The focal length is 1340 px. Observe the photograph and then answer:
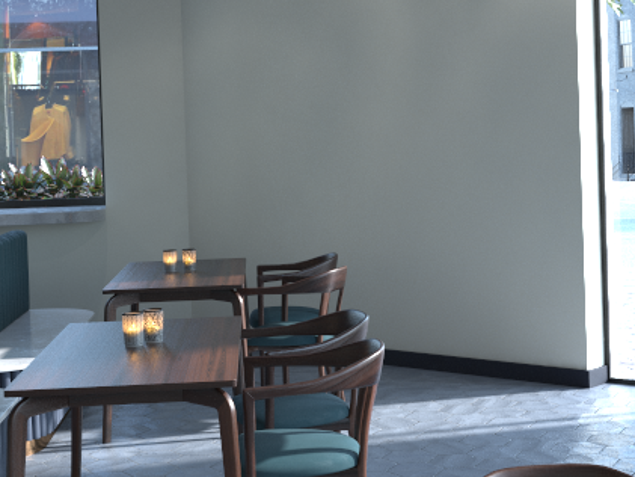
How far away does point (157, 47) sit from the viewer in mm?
9677

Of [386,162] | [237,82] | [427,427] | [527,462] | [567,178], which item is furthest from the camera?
[237,82]

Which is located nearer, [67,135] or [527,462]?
[527,462]

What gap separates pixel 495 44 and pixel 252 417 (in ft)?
13.8

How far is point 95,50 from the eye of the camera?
10145mm

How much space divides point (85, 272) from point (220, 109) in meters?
1.56

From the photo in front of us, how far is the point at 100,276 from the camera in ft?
32.1

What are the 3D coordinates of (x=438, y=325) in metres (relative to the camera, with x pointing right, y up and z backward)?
(0.75, -0.53, -8.31)

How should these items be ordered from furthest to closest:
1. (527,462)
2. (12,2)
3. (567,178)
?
1. (12,2)
2. (567,178)
3. (527,462)

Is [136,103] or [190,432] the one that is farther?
[136,103]

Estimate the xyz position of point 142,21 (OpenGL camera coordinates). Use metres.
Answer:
(-1.27, 1.57, -9.66)

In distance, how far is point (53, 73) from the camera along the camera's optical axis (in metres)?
10.1

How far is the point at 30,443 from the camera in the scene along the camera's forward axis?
6.53m

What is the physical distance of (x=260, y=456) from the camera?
14.2 ft

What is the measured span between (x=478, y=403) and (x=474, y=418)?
1.23 ft

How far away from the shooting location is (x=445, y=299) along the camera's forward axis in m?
8.25

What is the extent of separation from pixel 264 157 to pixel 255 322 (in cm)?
193

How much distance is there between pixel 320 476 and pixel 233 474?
377 millimetres

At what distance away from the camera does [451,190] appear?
26.7ft

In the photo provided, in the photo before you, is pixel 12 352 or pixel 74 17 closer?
pixel 12 352

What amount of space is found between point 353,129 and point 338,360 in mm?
4110

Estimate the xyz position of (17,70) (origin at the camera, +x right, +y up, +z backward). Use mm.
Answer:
(-2273, 1276, -10131)

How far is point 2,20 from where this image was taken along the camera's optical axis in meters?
10.1
